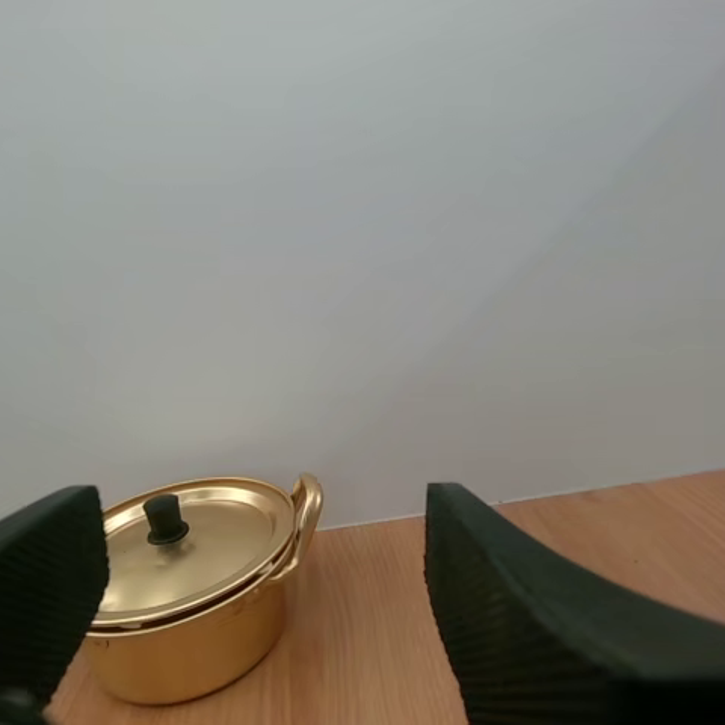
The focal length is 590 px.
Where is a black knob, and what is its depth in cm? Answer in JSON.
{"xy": [168, 527], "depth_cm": 38.1}
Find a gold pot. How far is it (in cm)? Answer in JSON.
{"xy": [207, 552], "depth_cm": 36.8}
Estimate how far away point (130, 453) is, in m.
0.498
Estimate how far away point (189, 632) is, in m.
0.325
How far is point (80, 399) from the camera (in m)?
0.484
